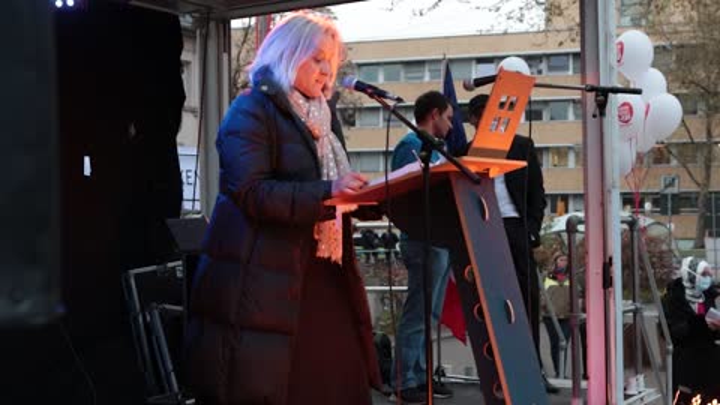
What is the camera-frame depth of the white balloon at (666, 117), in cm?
638.3
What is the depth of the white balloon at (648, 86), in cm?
667.2
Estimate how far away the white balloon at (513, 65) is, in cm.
575.8
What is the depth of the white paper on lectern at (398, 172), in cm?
227.0
